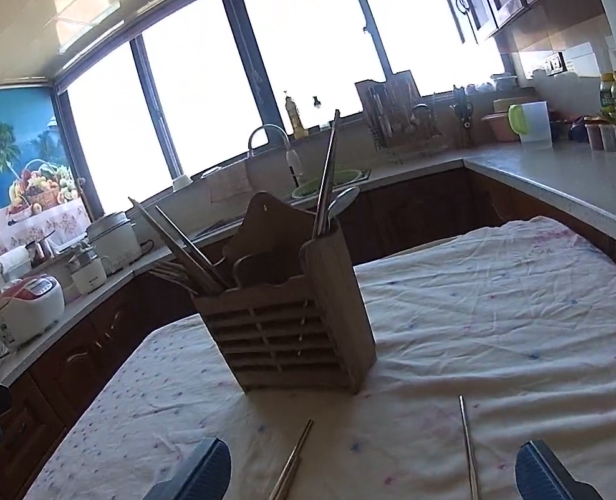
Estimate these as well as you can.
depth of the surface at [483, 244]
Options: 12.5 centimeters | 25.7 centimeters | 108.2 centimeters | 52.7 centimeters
52.7 centimeters
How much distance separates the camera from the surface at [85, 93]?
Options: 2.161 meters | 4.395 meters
2.161 meters
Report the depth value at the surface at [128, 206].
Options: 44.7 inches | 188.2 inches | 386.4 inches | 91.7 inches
91.7 inches
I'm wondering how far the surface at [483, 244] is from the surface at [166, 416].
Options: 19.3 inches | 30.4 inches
19.3 inches
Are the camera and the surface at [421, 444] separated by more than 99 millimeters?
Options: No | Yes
Yes
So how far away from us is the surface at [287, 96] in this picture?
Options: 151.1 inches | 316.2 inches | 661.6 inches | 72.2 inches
72.2 inches
